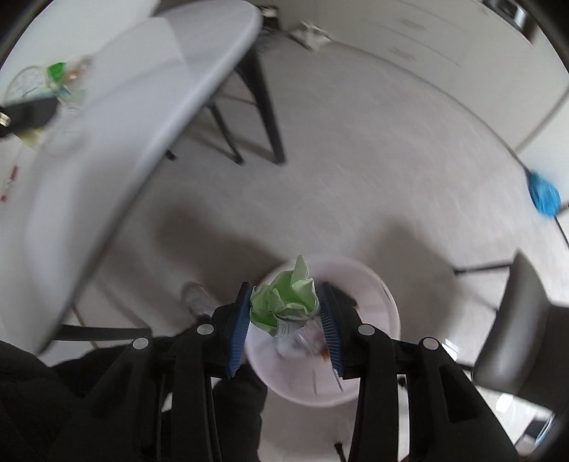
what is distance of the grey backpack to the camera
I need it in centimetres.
I can't find the grey backpack in this picture.

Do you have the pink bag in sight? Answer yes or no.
no

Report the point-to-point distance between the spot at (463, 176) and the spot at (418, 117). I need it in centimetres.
roughly 46.3 cm

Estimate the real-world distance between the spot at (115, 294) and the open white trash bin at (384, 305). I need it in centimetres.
roughly 120.7 cm

